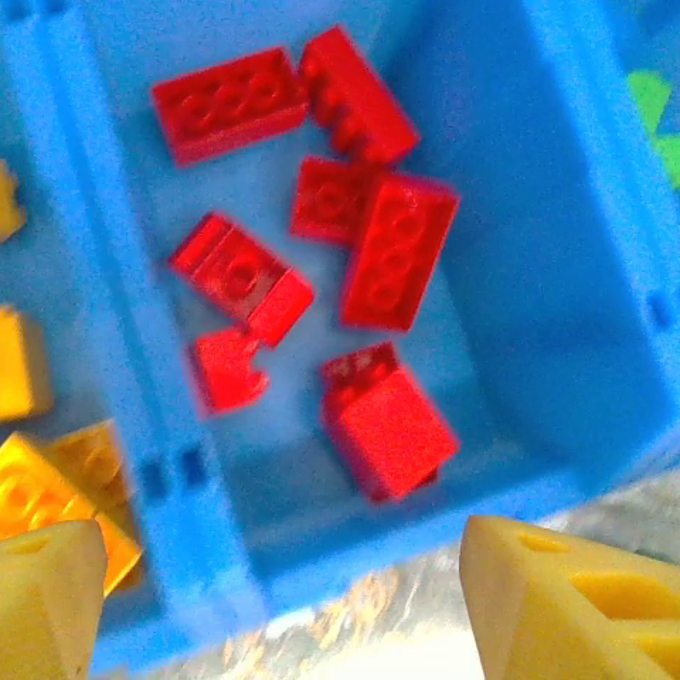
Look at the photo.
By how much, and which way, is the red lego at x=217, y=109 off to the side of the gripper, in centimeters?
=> 2.9 centimeters to the left
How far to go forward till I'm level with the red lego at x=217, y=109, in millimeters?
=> 200 millimeters
